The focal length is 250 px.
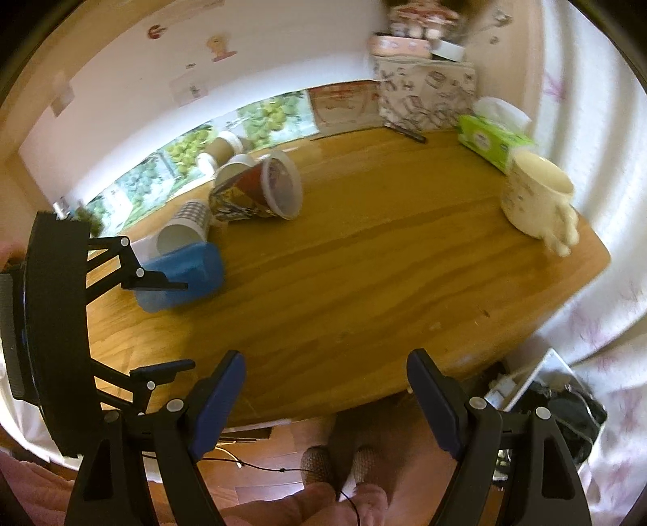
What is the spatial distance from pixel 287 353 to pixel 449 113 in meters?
0.522

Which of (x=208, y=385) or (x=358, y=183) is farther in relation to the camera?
(x=358, y=183)

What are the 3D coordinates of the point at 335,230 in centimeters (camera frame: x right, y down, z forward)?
(0.8, -6.2, 28.7)

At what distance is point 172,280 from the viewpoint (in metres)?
0.218

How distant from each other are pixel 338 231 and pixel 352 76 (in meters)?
0.413

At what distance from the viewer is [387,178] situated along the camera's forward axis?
33.1cm

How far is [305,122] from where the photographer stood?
1.570 feet

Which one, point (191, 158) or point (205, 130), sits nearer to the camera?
point (205, 130)

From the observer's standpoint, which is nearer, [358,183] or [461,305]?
[461,305]

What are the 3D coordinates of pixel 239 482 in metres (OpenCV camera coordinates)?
(-0.340, 0.761, 0.682)

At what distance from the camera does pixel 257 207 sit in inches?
10.82

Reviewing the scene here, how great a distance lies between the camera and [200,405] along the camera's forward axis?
0.228 ft

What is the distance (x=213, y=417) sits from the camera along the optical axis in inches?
2.83

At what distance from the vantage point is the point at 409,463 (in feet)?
2.169

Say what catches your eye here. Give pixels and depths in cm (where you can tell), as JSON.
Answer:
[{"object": "blue cup", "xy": [182, 277]}, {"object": "patterned cup", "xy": [259, 189], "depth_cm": 25.7}, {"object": "wooden desk", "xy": [364, 259], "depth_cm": 25.6}, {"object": "cream mug", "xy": [533, 200], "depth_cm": 19.3}, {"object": "checked paper cup", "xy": [184, 228], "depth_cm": 25.9}]

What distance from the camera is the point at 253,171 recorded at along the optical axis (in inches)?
10.27

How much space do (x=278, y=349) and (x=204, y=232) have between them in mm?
184

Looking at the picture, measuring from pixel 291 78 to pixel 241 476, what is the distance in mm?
1229
